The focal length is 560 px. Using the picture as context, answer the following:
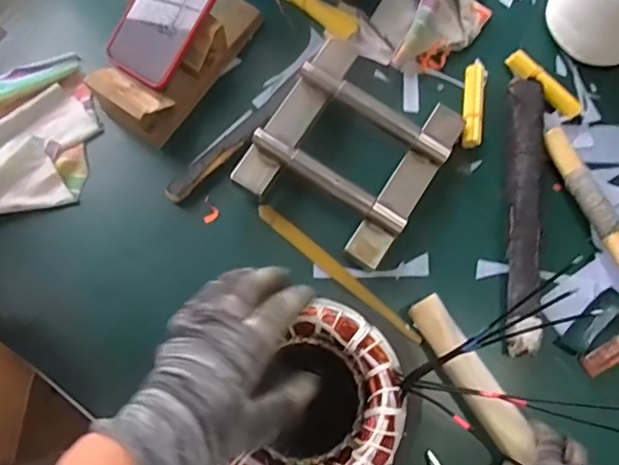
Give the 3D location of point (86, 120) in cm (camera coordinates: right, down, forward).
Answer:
(-25.2, -12.6, 62.7)

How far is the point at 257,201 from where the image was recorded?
23.37 inches

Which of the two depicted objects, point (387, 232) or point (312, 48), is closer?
point (387, 232)

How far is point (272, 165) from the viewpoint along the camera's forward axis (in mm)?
572

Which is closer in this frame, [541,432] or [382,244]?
[541,432]

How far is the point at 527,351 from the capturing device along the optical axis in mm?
531

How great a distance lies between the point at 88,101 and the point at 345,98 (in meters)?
0.297

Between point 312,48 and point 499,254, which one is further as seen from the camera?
point 312,48

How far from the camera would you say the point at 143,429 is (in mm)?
302

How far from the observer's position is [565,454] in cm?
47.1

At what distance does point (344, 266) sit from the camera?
0.583 metres

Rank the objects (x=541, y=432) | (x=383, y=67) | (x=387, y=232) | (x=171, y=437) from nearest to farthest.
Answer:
(x=171, y=437), (x=541, y=432), (x=387, y=232), (x=383, y=67)

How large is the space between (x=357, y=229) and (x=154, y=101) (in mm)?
250

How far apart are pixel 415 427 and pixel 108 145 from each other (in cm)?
44.4

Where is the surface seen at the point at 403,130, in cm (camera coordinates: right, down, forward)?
(9.8, -10.6, 58.0)

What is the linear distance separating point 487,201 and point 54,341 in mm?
478

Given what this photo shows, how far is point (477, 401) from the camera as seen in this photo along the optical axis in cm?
51.1

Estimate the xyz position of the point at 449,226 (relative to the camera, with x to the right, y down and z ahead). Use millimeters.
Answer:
(151, -7, 599)

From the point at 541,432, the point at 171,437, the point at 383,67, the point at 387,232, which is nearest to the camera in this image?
the point at 171,437

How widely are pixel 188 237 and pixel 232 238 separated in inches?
1.90

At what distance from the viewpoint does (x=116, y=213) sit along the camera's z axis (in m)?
0.601

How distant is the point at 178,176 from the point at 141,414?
33.5cm

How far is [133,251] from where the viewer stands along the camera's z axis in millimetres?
594
